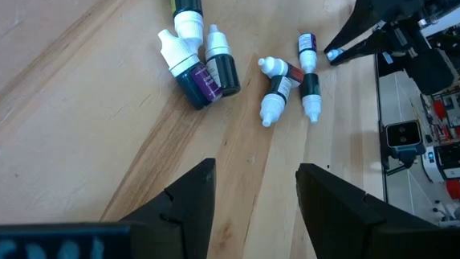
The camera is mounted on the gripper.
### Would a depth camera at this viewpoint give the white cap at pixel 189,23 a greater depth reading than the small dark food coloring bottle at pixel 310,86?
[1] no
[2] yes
[1] no

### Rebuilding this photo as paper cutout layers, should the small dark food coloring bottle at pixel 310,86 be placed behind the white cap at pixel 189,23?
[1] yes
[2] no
[1] yes

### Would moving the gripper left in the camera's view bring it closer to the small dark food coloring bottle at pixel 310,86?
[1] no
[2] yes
[1] no

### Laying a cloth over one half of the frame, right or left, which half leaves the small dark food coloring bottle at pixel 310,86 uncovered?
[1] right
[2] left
[2] left

